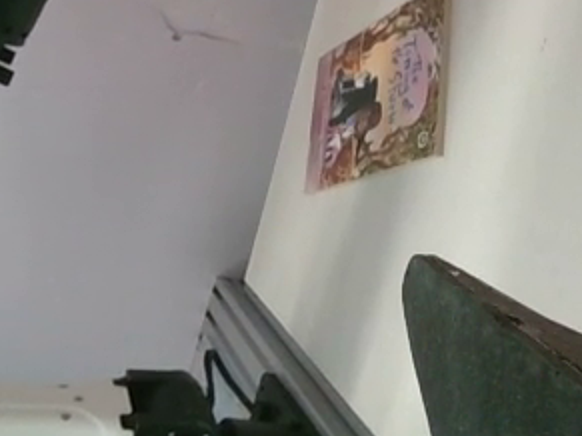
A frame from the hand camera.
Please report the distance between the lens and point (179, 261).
886 millimeters.
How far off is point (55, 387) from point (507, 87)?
369 millimeters.
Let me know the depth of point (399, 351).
543 millimeters.
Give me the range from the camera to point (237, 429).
605 millimeters.
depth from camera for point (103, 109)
807 millimeters.
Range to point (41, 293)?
843 millimeters.
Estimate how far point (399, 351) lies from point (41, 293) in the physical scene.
458 millimeters.
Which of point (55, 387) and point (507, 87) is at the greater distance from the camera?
Point (55, 387).
